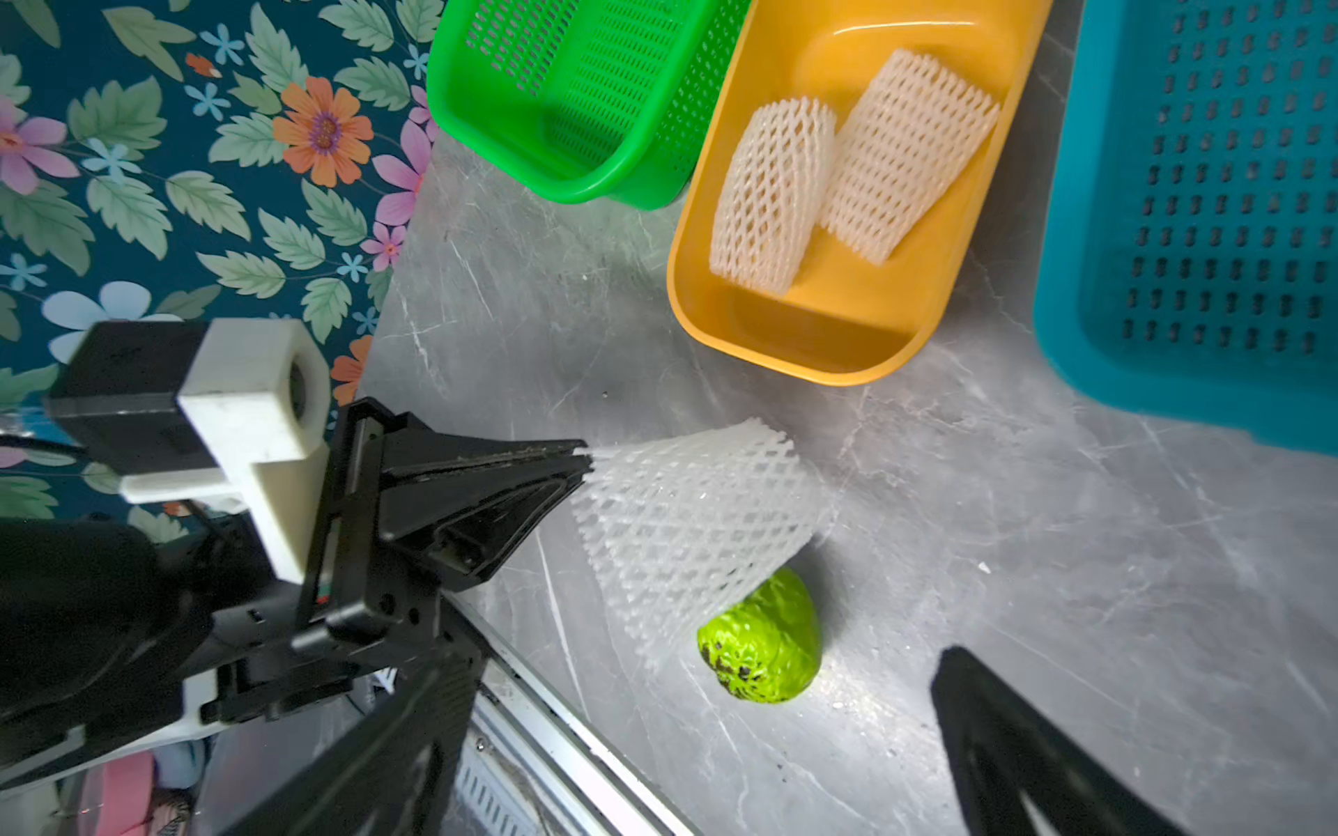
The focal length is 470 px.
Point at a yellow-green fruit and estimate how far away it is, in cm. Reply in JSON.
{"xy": [759, 646], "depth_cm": 24.5}
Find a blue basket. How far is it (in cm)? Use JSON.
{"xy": [1187, 315], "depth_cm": 22.8}
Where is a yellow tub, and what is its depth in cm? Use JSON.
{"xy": [857, 315], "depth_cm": 30.2}
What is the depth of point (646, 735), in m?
0.342
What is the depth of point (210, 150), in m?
0.471
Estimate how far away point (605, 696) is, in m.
0.361
